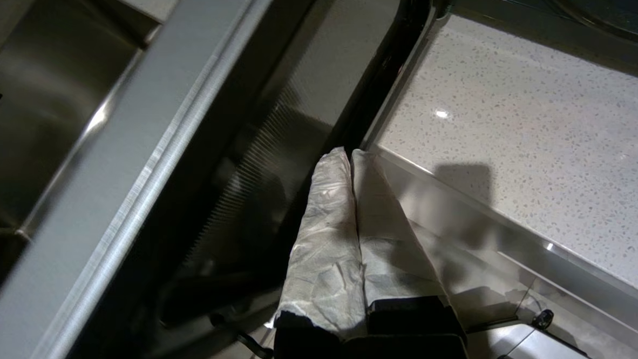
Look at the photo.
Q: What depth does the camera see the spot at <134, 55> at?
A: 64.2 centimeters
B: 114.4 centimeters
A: A
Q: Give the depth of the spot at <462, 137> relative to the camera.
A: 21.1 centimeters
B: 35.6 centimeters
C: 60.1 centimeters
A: B
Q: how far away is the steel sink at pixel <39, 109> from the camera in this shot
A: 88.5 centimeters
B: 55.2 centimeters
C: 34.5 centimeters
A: B
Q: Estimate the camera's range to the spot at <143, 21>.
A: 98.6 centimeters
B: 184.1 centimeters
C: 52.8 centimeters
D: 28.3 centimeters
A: C
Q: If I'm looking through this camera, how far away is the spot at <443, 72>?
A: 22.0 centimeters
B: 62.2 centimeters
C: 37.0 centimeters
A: C
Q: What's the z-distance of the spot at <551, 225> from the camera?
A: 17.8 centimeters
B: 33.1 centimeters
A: B
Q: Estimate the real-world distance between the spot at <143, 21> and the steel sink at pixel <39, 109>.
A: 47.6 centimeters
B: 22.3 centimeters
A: B
